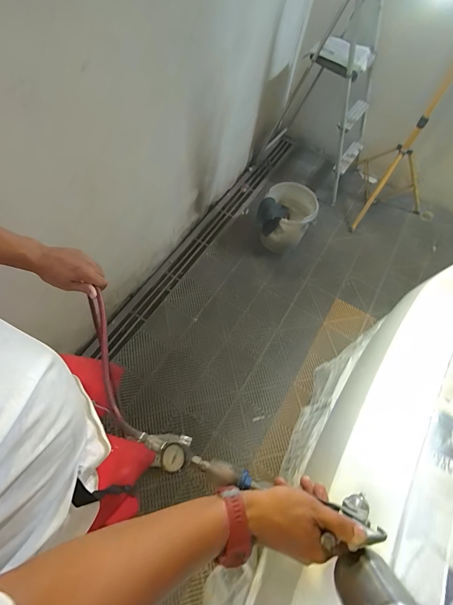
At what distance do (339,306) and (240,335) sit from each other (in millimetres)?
606

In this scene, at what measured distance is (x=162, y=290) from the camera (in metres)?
1.627

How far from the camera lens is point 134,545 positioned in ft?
0.956

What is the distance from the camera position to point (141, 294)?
158.1cm

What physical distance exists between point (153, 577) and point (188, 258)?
157.2 centimetres

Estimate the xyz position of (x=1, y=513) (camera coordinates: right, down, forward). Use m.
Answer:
(-0.218, 0.204, 0.281)

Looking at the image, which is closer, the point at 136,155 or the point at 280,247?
the point at 136,155

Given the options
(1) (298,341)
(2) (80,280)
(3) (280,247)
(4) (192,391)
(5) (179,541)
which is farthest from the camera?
(3) (280,247)

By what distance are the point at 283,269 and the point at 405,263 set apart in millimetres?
703

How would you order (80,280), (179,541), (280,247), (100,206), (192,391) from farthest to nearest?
(280,247) → (192,391) → (100,206) → (80,280) → (179,541)

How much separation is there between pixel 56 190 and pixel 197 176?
0.704m

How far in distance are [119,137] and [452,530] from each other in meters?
1.212

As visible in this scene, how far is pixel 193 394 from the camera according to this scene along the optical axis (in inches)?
53.80

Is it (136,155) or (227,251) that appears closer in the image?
(136,155)

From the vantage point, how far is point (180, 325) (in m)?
1.521

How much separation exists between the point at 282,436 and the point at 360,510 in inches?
37.63

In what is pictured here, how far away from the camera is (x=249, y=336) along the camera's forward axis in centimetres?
151.4

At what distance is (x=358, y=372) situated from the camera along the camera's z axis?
0.870 metres

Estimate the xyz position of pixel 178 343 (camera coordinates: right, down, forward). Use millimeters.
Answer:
(-244, 206, 1477)

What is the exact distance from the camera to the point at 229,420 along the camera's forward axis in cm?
130.7

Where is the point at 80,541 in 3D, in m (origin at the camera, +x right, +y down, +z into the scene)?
(-0.142, 0.232, 0.282)

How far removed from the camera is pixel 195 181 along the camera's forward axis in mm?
1523
